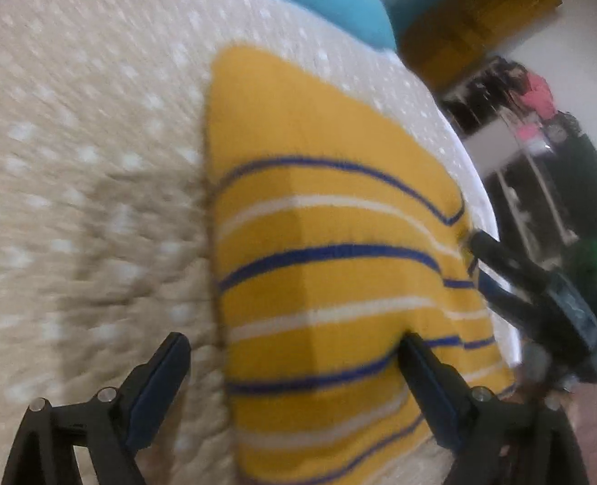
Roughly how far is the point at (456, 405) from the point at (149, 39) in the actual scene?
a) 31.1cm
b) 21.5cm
a
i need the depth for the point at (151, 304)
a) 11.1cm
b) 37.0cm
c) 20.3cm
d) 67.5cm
a
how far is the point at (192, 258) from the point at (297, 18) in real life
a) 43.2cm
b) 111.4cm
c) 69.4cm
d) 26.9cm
a
